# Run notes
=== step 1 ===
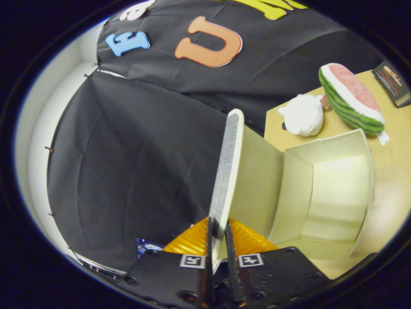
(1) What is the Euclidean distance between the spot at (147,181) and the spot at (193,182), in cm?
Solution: 30.2
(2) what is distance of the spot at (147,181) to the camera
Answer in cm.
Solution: 80.9
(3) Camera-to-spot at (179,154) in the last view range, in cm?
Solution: 86.1
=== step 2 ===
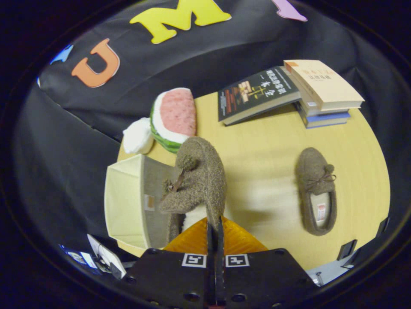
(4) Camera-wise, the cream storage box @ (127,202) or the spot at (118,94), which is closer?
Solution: cream storage box @ (127,202)
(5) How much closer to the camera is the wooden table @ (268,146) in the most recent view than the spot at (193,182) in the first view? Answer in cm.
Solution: 53.0
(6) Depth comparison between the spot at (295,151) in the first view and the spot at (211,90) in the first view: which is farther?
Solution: spot at (211,90) in the first view
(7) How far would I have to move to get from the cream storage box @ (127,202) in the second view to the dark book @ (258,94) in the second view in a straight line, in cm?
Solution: 58.3
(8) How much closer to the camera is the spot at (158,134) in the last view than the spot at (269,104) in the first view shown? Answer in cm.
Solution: 30.5
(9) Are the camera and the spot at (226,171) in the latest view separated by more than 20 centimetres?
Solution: Yes.
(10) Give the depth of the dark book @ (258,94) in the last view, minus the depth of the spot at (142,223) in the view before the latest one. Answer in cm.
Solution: -41.7
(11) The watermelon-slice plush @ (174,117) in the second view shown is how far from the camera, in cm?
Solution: 40.2
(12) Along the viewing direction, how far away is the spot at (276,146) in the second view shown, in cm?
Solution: 35.4
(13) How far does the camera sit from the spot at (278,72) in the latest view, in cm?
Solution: 31.9
